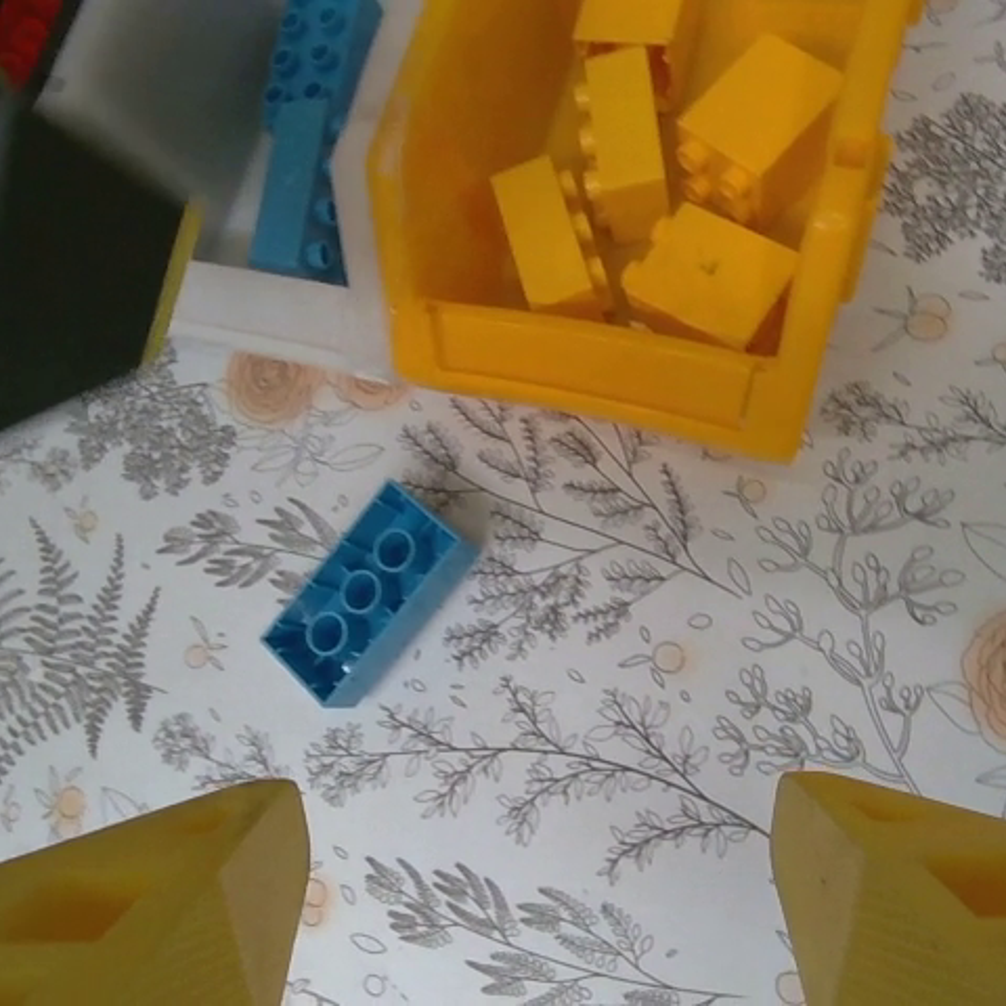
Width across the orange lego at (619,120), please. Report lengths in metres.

0.023

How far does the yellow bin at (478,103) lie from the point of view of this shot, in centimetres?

23.5

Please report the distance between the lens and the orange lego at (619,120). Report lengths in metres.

0.245

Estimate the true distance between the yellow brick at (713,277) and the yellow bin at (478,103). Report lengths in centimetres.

8.5

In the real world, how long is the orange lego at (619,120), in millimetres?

56

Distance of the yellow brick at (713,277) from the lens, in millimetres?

225

